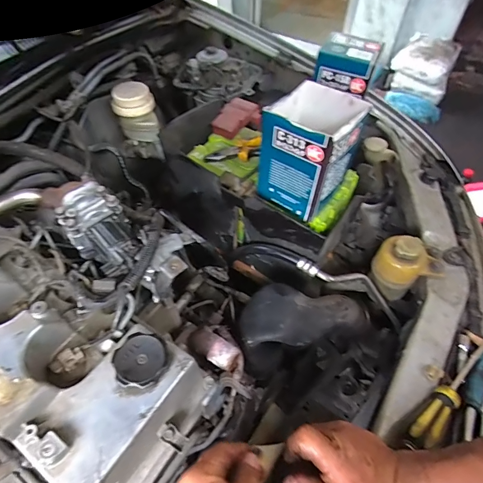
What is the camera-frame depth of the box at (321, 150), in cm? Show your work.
Edges: (325, 85), (281, 207)
True size across the line of sight ≈ 20.2 cm
Size in pixels = √((325 - 281)² + (207 - 85)²) = 130 px
Focal length ≈ 350 px
Distance = focal length × true size / size in pixels = 350 × 20.2 / 130 = 54.4 cm
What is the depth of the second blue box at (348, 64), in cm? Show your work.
Edges: (318, 52), (373, 71)
True size across the line of sight ≈ 10.5 cm
Size in pixels = √((373 - 318)² + (71 - 52)²) = 58 px
Distance = focal length × true size / size in pixels = 350 × 10.5 / 58 = 63.4 cm
